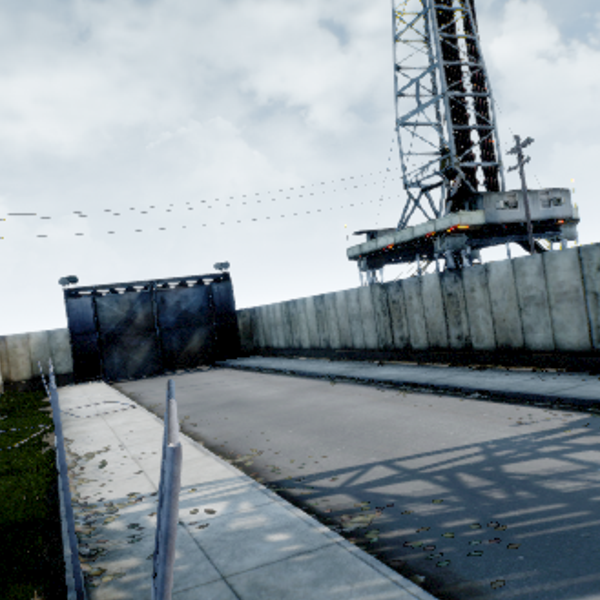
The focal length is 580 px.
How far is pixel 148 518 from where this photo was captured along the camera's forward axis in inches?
327

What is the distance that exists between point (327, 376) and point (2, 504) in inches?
608

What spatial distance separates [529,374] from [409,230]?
21.7 meters

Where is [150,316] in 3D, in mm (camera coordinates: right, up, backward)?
(-10084, -1187, -38964)

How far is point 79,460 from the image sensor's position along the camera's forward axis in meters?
13.0

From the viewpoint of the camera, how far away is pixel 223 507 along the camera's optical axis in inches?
330

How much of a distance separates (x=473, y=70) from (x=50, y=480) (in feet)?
129

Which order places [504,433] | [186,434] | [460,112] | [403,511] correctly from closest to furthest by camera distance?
[403,511] < [504,433] < [186,434] < [460,112]

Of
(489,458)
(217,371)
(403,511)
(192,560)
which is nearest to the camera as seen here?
(192,560)

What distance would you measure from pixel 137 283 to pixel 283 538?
3408cm

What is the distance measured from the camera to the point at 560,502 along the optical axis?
7.51m

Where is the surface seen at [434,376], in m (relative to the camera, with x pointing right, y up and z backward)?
(4.36, -2.53, -19.02)

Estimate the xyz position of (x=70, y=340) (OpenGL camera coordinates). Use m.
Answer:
(-14.62, -2.62, -36.70)

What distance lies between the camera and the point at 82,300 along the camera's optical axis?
3722 cm

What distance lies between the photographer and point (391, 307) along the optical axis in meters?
24.7

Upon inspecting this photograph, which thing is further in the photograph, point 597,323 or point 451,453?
point 597,323

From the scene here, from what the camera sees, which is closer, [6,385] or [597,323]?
[597,323]

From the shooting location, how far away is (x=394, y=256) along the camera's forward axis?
1678 inches

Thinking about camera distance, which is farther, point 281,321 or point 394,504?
point 281,321

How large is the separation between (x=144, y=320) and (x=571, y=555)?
116ft

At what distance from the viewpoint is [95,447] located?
1431 cm

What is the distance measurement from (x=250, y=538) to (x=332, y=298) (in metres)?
22.7

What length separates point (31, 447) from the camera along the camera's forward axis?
51.7 ft
